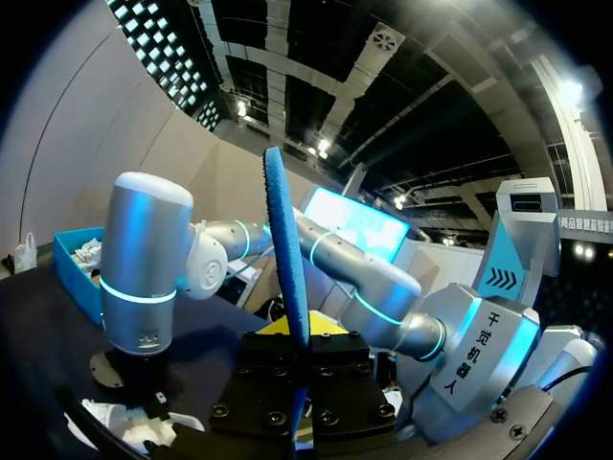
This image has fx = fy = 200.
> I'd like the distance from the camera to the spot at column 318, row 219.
2.06 m
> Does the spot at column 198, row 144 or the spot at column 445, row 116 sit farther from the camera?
the spot at column 445, row 116
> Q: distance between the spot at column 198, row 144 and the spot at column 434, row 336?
2.92 m
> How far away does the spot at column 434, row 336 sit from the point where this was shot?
0.38 m
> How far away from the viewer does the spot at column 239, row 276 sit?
1.76 m
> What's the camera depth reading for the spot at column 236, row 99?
6.30 m
